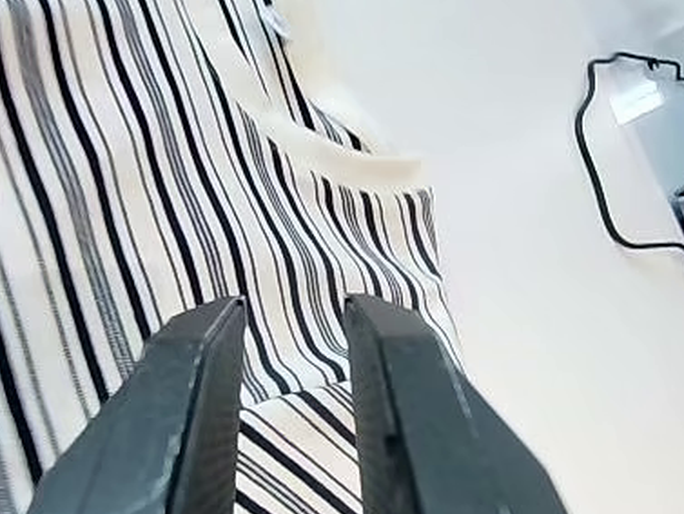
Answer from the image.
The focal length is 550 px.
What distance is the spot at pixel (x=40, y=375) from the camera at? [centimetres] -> Around 13.6 centimetres.
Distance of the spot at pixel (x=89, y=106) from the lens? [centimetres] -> Around 17.1 centimetres.
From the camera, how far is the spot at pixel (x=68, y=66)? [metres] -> Around 0.170 metres.
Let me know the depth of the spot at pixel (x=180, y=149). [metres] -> Around 0.186 metres.
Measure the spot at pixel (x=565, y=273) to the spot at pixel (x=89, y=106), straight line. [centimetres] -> Around 27.3 centimetres.
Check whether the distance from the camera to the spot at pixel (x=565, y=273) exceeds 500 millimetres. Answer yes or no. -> No.
